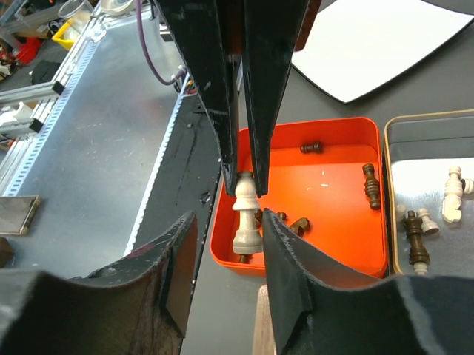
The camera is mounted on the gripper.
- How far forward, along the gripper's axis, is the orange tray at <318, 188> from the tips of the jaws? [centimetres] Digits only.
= 15.3
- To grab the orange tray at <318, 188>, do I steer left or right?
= right
